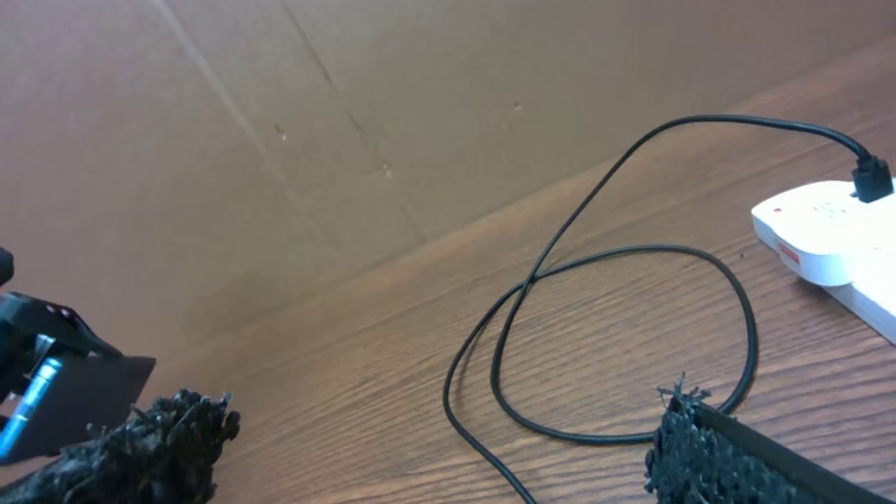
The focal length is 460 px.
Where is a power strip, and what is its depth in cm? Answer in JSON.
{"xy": [829, 233], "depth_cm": 25.0}
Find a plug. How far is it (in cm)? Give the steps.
Pixel: (872, 179)
Endpoints: (865, 159), (878, 198)
Span in the image = sqrt((878 - 865)^2 + (198 - 159)^2) = 41 px
True span ≈ 2.2 cm
Depth = focal length * true span / span in the image = 460 * 2.2 / 41 = 24.7 cm
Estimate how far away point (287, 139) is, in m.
0.618
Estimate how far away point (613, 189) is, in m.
0.518
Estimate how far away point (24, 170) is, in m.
0.672
